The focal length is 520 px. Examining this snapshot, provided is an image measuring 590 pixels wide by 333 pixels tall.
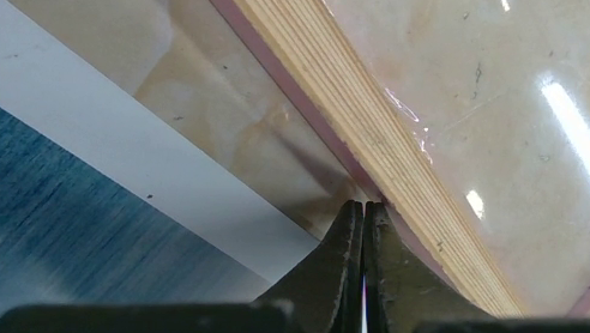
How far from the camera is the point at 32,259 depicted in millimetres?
120

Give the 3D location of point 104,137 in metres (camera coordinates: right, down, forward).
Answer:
(-0.040, -0.006, 0.116)

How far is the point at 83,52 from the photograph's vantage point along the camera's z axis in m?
0.108

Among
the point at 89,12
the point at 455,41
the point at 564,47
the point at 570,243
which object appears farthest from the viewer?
the point at 570,243

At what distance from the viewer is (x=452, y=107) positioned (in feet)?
0.519

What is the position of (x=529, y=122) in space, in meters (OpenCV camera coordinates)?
(0.084, -0.016, 0.177)

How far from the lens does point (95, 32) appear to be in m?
0.108

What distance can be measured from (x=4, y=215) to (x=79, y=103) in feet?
0.091

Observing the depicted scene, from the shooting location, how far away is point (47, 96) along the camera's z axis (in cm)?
11.0

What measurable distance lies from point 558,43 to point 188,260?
140 mm

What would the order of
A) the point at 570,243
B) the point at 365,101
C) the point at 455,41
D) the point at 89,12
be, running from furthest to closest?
the point at 570,243, the point at 455,41, the point at 365,101, the point at 89,12

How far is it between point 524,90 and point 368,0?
0.072m

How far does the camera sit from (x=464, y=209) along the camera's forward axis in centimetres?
17.6

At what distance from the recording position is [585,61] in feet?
0.586

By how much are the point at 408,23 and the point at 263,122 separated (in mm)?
51

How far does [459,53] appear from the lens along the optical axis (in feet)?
0.500

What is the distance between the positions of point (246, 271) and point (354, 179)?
3.8cm

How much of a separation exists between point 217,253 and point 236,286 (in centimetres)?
1.3

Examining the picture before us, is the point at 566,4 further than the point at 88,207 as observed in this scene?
Yes

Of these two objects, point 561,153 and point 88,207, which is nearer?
point 88,207

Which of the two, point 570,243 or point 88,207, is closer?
point 88,207

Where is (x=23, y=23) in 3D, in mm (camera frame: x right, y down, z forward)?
(-51, -27, 104)

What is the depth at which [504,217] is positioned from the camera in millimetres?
187
